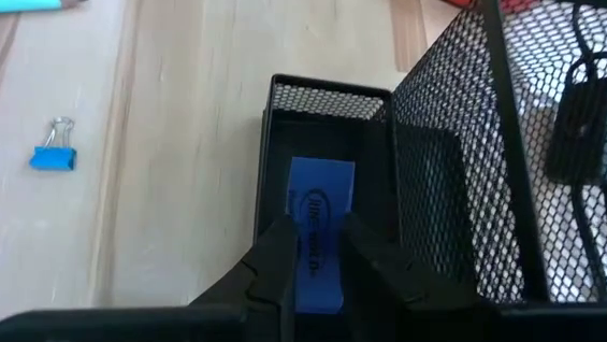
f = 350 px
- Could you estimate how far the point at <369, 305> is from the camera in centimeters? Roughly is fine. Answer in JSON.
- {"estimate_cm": 8}
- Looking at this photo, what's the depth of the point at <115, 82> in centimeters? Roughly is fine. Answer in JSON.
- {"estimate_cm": 17}
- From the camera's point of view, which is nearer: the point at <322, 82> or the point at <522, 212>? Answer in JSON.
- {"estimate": "point at <522, 212>"}
